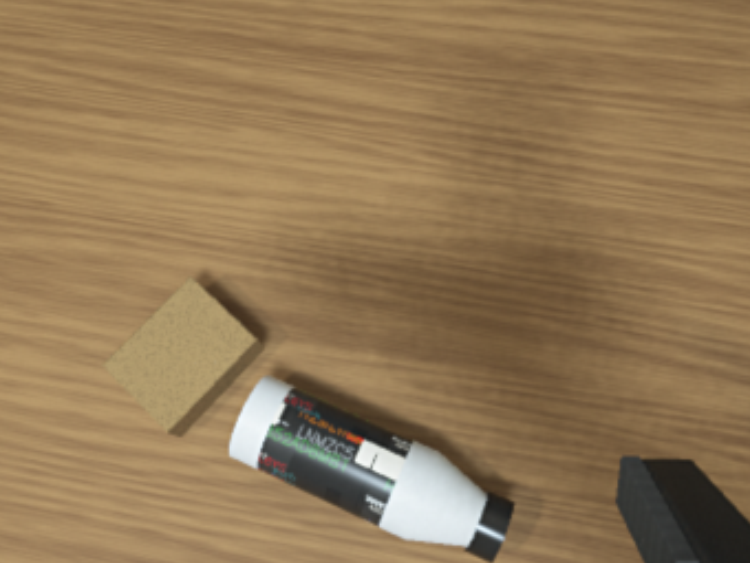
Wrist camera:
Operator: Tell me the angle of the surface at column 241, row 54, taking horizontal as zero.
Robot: around 0 deg
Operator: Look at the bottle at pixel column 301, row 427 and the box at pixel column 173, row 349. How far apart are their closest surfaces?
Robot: around 1.6cm
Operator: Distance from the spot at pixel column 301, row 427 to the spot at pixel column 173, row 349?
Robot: around 8.0cm
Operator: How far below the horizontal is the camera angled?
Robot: around 75 deg
